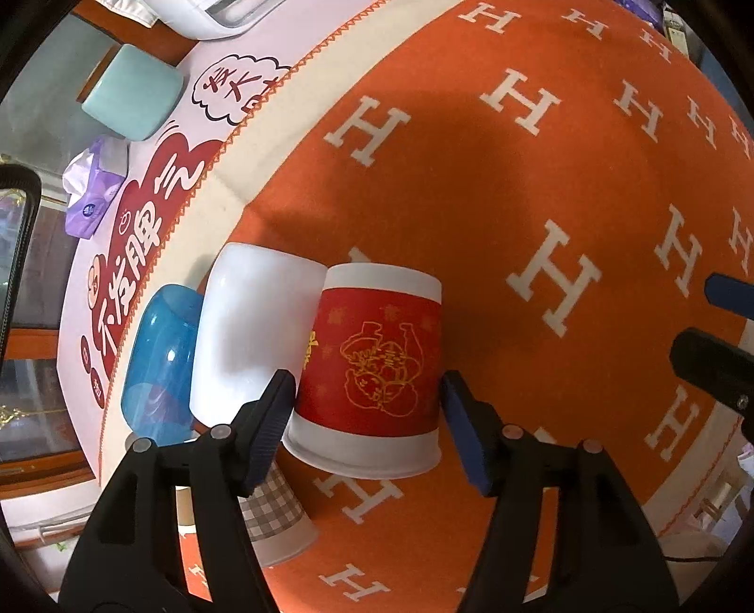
the white cup seen at (254,325) distance from viewpoint (centimeters): 12
the red paper cup seen at (377,368) span across (centimeters): 5
true distance the blue cup seen at (159,358) to the red paper cup seen at (377,368) (centimeters): 14
the checked cup seen at (278,518) camera range (centimeters): 13
